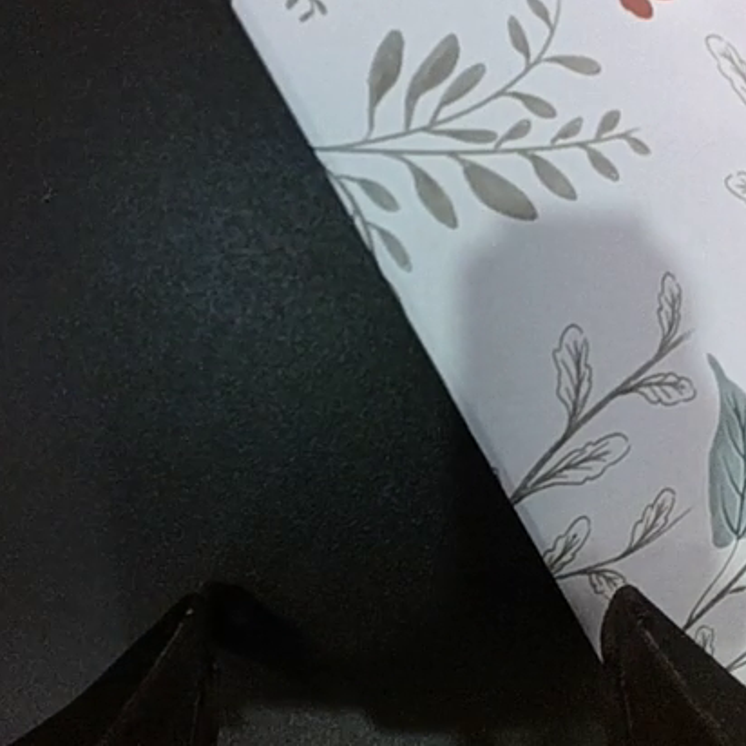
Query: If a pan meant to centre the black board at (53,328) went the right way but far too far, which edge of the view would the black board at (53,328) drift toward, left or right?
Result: Right
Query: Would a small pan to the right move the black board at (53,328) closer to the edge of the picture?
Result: Yes
